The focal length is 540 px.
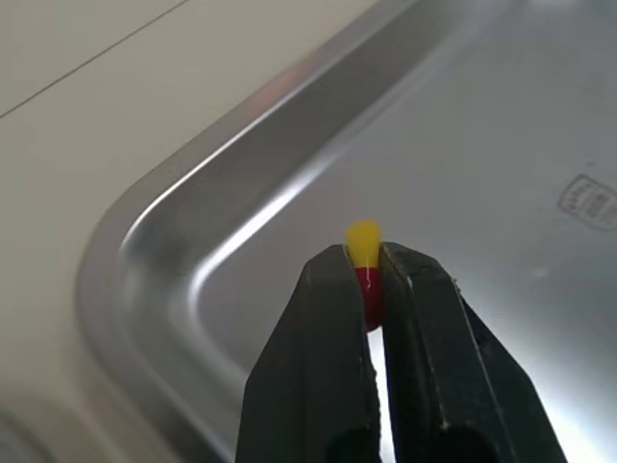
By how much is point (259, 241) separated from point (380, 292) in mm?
109

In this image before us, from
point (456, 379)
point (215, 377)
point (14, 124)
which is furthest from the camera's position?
point (14, 124)

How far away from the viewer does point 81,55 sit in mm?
261

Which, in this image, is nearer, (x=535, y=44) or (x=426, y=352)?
(x=426, y=352)

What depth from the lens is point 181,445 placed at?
136mm

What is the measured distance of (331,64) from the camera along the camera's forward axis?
0.199 meters

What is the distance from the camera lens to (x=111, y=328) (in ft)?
0.512

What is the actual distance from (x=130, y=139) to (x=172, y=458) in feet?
0.449

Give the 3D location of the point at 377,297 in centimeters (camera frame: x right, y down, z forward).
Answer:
(1.2, 1.1, 8.9)

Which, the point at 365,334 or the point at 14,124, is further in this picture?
the point at 14,124

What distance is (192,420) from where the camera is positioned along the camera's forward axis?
142 mm

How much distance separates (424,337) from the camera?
0.069 metres

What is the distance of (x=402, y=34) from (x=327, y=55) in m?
0.041

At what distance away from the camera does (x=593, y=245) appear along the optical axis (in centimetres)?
18.9

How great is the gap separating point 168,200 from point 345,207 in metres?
0.065

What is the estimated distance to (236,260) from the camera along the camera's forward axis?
190mm

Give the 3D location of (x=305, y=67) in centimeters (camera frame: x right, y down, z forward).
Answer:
(-0.1, -6.1, 19.8)

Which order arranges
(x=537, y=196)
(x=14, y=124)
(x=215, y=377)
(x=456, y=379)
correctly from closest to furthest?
(x=456, y=379)
(x=215, y=377)
(x=537, y=196)
(x=14, y=124)

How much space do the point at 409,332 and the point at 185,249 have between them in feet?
0.423

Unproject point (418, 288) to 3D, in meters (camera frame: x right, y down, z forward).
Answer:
(0.016, 0.008, 0.077)

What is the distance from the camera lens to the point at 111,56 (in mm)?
258

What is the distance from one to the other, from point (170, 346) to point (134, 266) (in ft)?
0.091

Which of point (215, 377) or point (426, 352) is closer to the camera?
point (426, 352)
